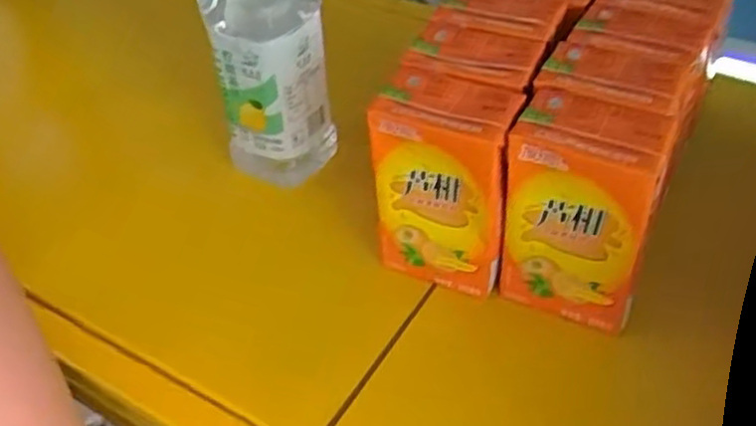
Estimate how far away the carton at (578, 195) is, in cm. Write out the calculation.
Edge pixels: (604, 99), (544, 309)
Real span ~ 10.5 cm
Span in pixels = sqrt((604 - 544)**2 + (309 - 99)**2) = 218 px
Focal length ~ 750 px
Distance = focal length * real span / span in pixels = 750 * 10.5 / 218 = 36.1 cm
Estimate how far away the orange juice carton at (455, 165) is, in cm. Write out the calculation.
Edge pixels: (445, 72), (445, 285)
Real span ~ 10.9 cm
Span in pixels = 285 - 72 = 213 px
Distance = focal length * real span / span in pixels = 750 * 10.9 / 213 = 38.4 cm
